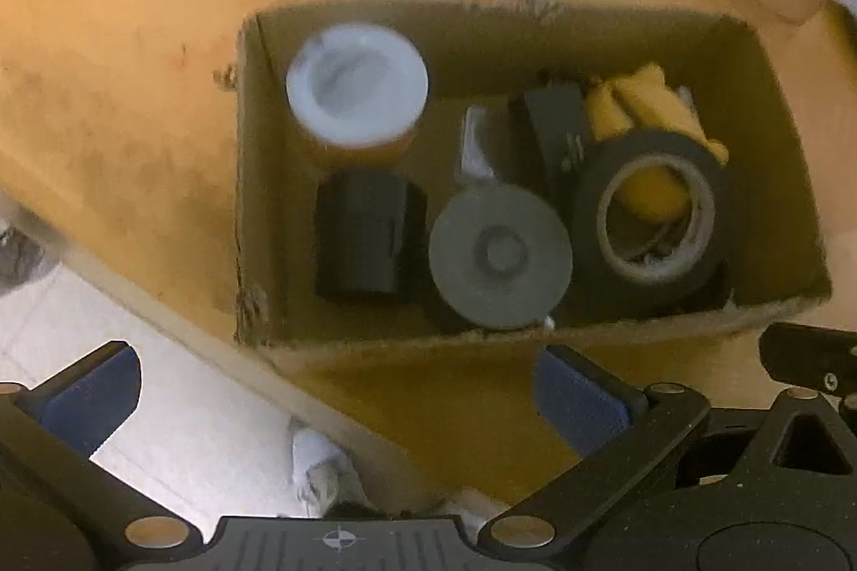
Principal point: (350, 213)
Locate the white lid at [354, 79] in 3D relative to the camera. Output x, y, z in millimetres, where the axes are x right, y down, z forward.
(6, -50, 235)
